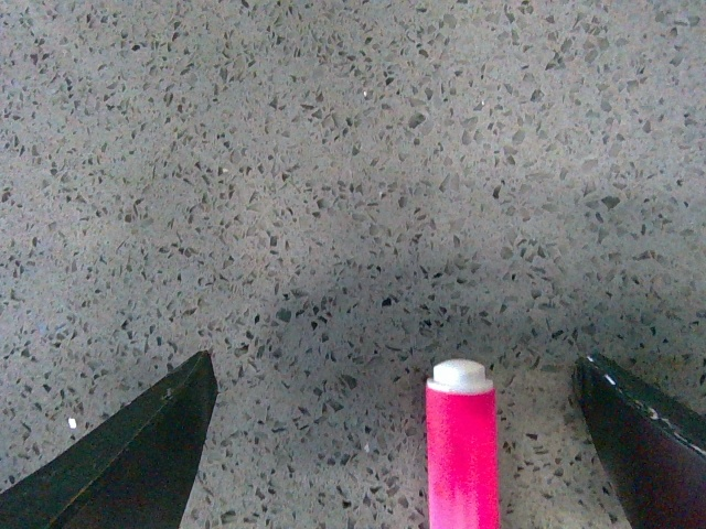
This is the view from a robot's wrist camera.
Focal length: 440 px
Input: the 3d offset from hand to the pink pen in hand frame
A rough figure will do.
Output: It needs 1 cm to the right, 1 cm down and 2 cm back.
